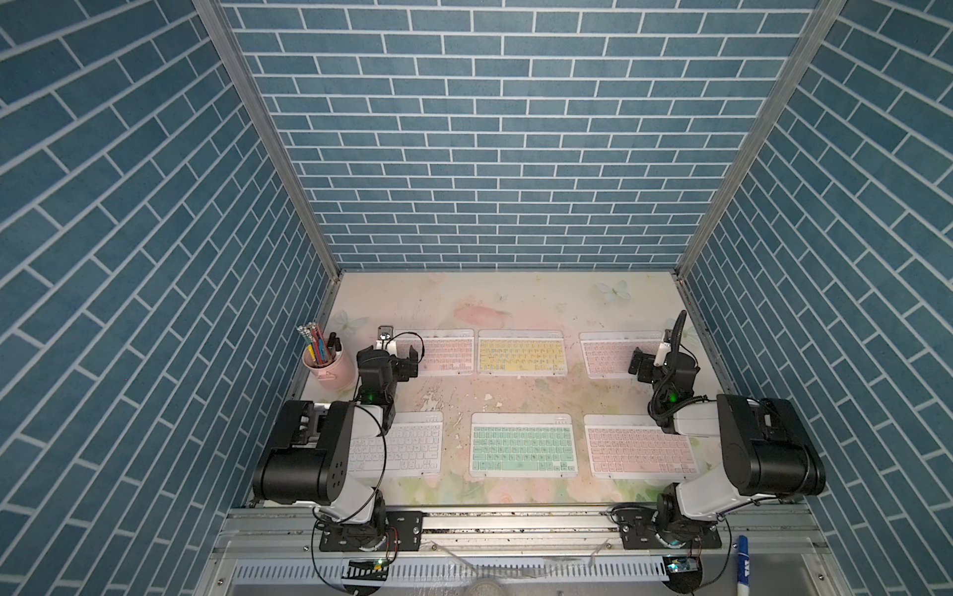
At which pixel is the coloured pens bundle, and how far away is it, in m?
(322, 352), 0.883 m
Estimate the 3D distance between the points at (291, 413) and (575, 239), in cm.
93.7
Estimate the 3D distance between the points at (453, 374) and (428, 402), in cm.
9.9
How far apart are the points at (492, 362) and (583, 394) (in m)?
0.255
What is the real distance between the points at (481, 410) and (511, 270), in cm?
52.3
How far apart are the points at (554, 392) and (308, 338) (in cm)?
62.0
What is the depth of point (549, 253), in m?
1.221
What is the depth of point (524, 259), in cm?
124.1
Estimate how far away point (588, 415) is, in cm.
91.6
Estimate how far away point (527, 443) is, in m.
0.869
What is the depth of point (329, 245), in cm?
118.6
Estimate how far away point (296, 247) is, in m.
1.060
